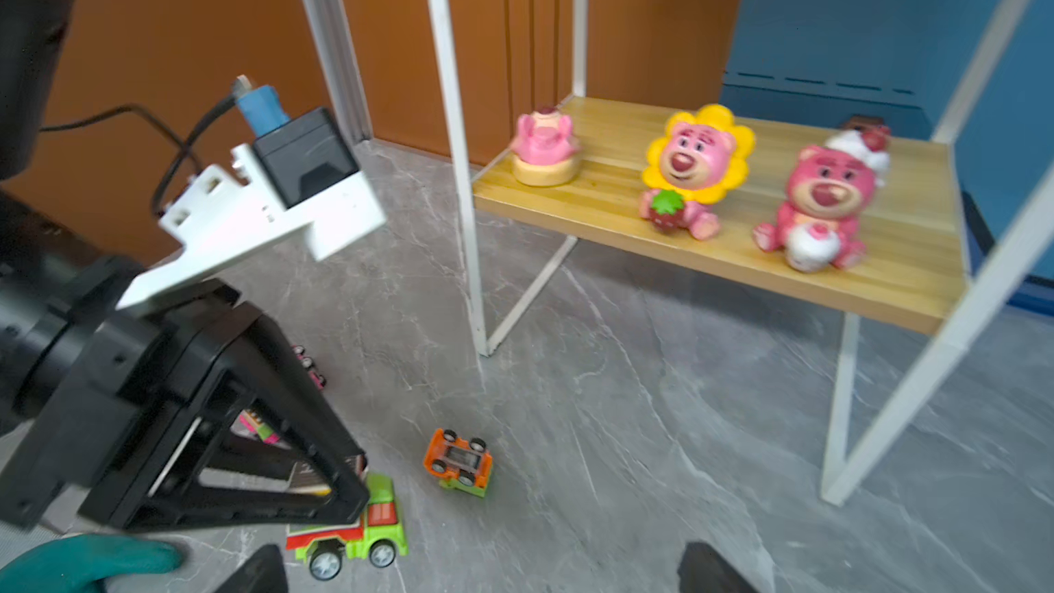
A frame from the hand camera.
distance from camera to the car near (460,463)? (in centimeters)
Approximately 33.8 cm.
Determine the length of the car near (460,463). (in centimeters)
Best guess, 5.0 cm.
